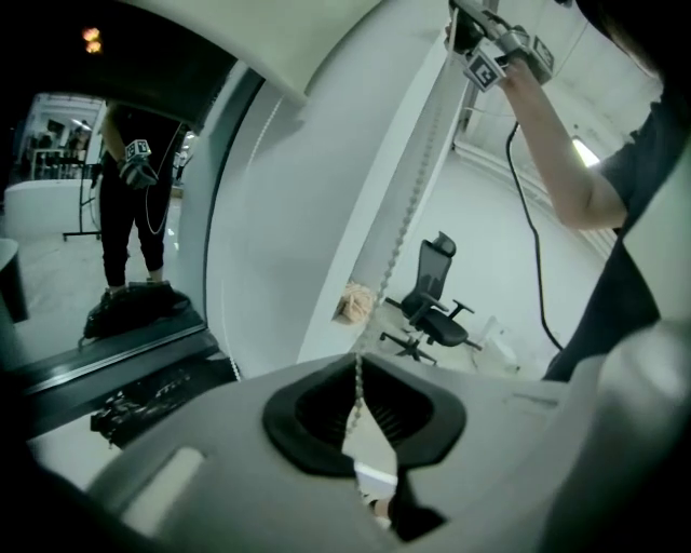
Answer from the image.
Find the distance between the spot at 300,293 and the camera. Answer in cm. Roughly 22.3 cm
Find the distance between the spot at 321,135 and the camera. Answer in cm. Roughly 17.7 cm
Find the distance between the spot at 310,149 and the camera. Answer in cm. Roughly 18.6 cm
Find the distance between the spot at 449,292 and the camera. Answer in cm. Roughly 212.6 cm
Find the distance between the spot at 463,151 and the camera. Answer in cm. Roughly 154.2 cm
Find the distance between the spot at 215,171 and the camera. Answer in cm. Roughly 27.7 cm
